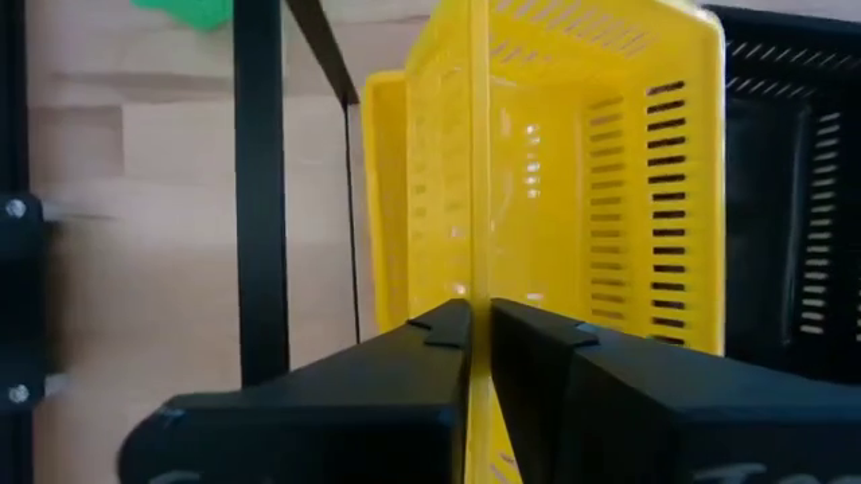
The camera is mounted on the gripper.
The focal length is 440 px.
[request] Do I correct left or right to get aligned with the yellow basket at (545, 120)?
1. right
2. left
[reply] 1
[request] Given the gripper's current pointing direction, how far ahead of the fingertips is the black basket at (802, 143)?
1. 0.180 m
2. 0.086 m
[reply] 1
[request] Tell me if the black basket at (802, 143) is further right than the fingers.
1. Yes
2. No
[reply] 1
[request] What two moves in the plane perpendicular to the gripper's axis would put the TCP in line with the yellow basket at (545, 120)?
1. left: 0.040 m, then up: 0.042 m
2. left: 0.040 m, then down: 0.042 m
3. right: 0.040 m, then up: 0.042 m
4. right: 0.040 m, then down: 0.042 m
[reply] 3
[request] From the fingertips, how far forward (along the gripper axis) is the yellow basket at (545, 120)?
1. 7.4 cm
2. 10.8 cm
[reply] 2
